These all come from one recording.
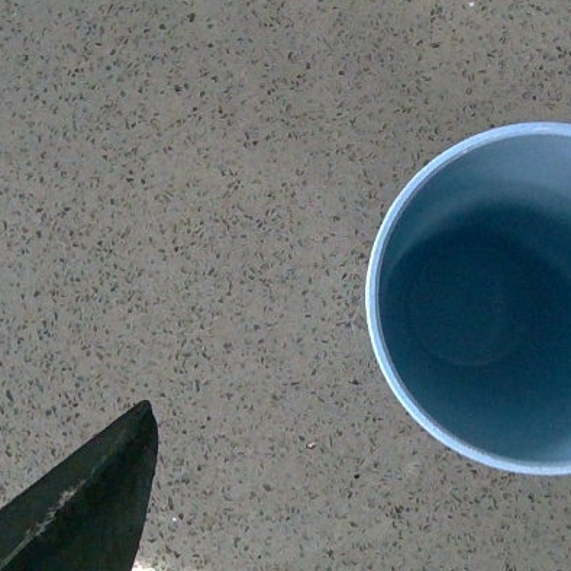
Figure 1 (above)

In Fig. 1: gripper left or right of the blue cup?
left
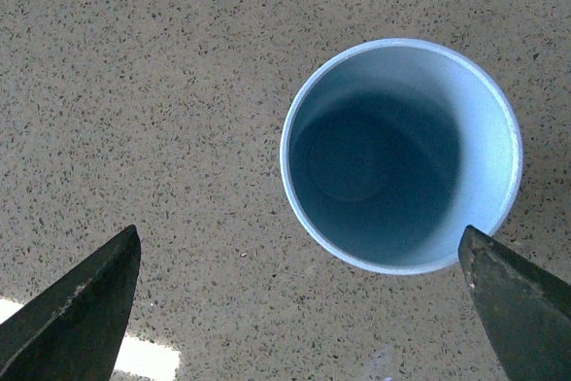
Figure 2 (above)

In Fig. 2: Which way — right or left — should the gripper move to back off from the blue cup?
left
